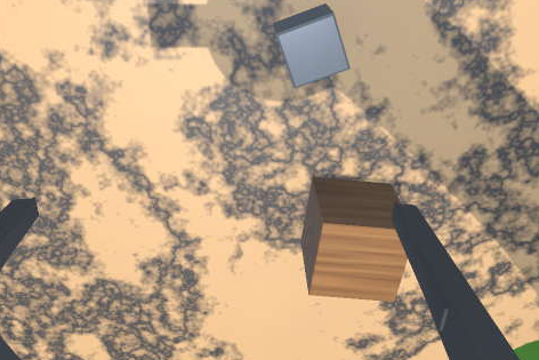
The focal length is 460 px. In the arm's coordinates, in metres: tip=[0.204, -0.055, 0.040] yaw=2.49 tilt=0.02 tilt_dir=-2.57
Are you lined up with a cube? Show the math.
Cube: pixel (312, 45)
Going straight down, the gripper lands at: (234, 64)
Gap right in the image ≈ 0.037 m
Gap up in the image ≈ 0.017 m
Image right, in the arm's axes = (cos(yaw), sin(yaw)) = (cos(2.49), sin(2.49)) = (-0.795, 0.606)
Image up, in the arm's axes = (-sin(yaw), cos(yaw)) = (-0.606, -0.795)
Move = gap right * image right + gap up * image up = 0.037 * (-0.795, 0.606) + 0.017 * (-0.606, -0.795) = (-0.040, 0.009) m
Goal = tip + move = (0.204, -0.055) + (-0.040, 0.009) = (0.164, -0.046) m
Length of the move = sqrt((-0.040)^2 + 0.009^2) = 0.041 m
Lined up (within 0.02 m)? 0.041 >= 0.02, so no
